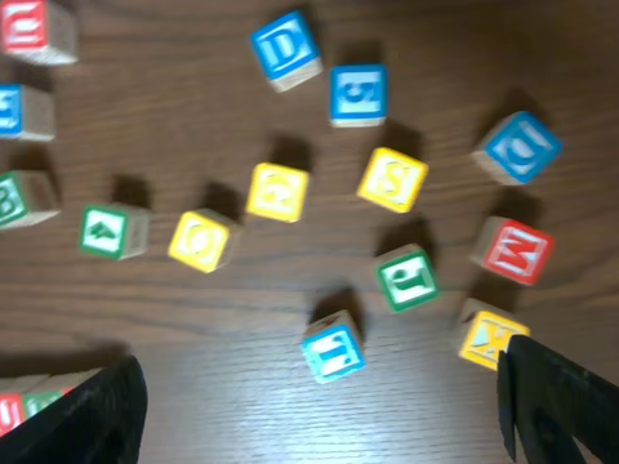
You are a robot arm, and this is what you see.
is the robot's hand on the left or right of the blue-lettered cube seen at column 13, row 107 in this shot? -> right
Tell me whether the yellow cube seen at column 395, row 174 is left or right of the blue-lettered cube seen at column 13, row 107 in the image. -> right
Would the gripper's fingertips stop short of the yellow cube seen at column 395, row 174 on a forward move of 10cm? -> yes
